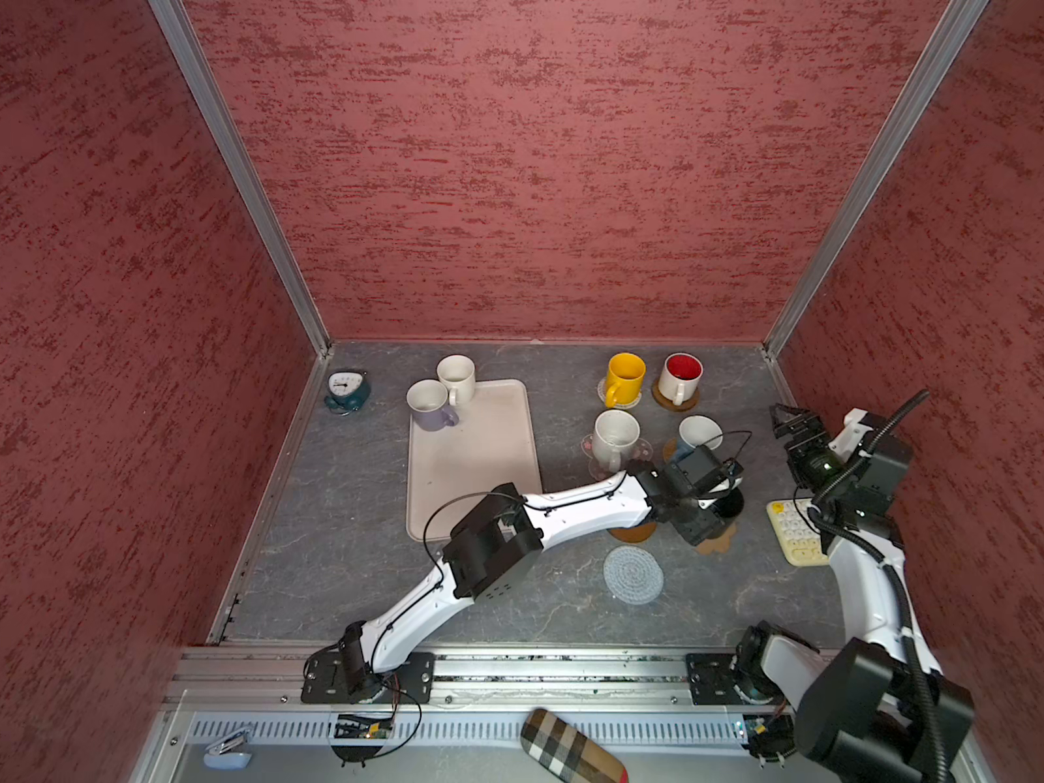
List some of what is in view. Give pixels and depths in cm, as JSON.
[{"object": "dark brown round coaster", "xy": [656, 393], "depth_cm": 112.5}, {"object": "grey woven round coaster", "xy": [631, 575], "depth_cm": 86.2}, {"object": "white mug red inside", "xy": [682, 372], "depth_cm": 109.1}, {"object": "yellow mug", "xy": [626, 371], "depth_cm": 109.0}]
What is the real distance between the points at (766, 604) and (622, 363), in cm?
53.8
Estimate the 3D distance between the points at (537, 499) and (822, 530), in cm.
37.2
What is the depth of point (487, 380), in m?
1.166
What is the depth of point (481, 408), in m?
1.112
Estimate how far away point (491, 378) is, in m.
1.181
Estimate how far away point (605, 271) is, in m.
1.090
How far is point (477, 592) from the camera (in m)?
0.550
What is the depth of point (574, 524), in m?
0.577
